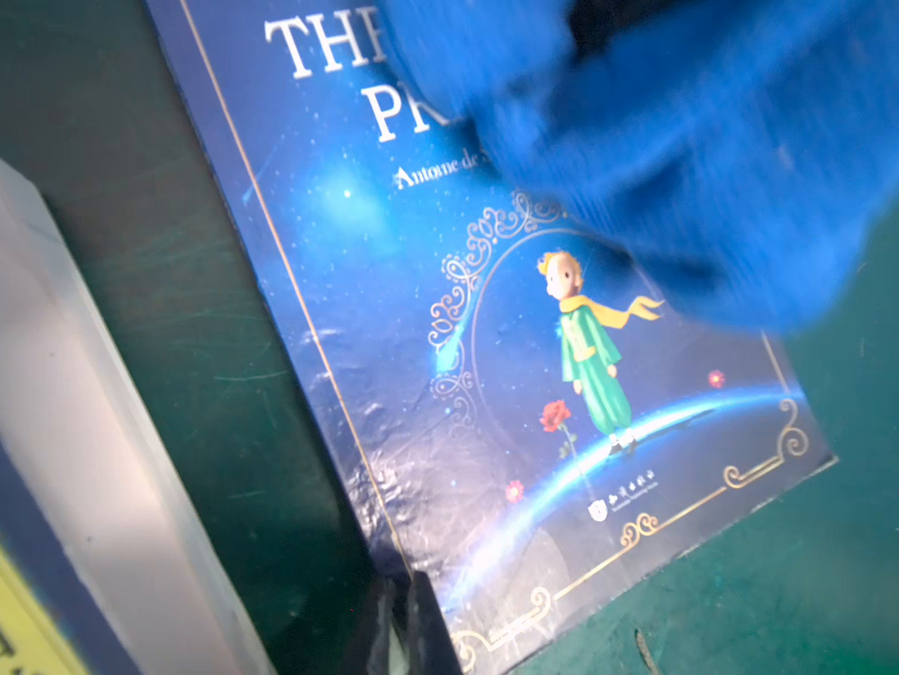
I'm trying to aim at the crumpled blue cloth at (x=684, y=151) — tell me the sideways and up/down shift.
Right 2 in and up 3 in
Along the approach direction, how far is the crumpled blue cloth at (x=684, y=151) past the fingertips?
1 in
